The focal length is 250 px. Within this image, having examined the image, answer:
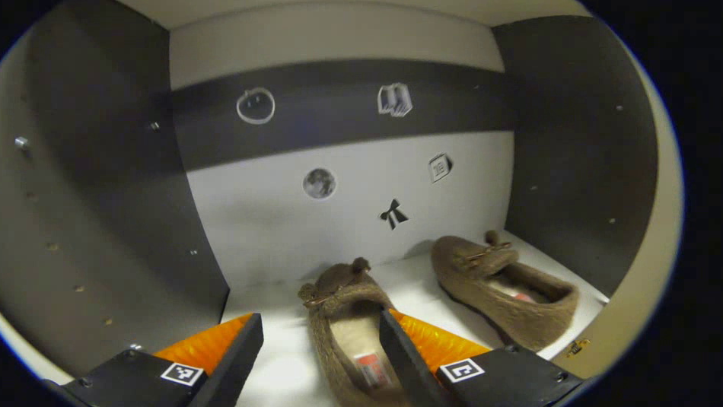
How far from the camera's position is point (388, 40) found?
23.6cm

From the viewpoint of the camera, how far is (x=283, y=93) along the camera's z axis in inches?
9.20

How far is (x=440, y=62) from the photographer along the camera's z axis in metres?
0.262

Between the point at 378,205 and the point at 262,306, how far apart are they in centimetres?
21.9

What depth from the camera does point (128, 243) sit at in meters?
0.113

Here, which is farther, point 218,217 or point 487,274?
point 218,217

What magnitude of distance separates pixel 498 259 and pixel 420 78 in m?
0.252

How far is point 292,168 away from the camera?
0.269m

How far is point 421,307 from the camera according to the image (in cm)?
27.2

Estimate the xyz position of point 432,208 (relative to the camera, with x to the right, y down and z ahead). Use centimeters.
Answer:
(10.4, 0.7, 34.2)

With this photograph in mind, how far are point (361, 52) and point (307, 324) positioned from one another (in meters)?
0.371

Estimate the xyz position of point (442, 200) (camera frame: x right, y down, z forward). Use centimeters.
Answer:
(11.9, -0.5, 34.2)

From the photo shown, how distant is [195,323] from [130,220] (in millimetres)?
138

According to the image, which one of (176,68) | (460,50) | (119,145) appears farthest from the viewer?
(460,50)

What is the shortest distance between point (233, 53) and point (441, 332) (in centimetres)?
33.8

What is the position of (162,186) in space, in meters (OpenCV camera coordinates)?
(-0.192, -0.020, 0.178)

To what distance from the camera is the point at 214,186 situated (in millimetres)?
250

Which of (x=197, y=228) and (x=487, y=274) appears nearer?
(x=487, y=274)

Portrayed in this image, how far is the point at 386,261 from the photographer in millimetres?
358

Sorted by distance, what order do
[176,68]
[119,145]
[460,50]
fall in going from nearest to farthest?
[119,145] < [176,68] < [460,50]

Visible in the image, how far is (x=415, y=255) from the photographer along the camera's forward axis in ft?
1.217

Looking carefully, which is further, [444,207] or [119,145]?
[444,207]

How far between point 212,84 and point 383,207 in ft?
0.902
